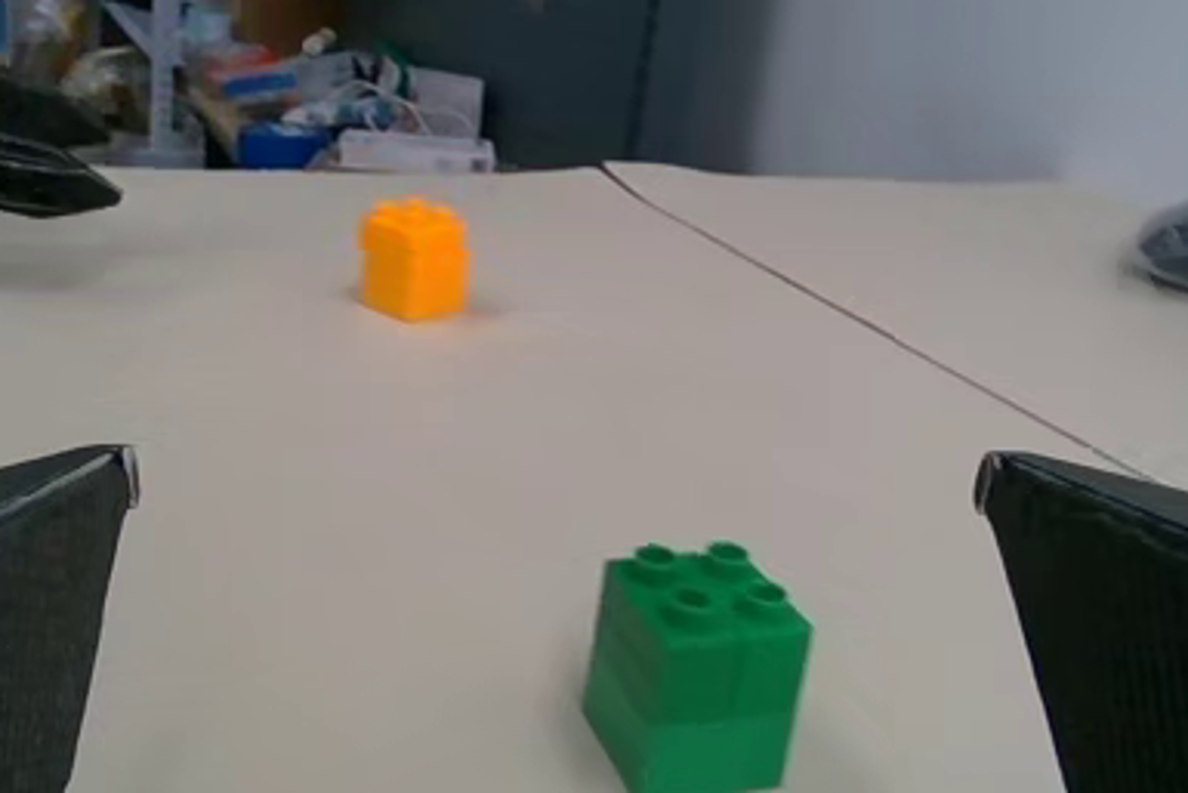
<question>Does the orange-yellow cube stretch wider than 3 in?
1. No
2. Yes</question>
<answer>1. No</answer>
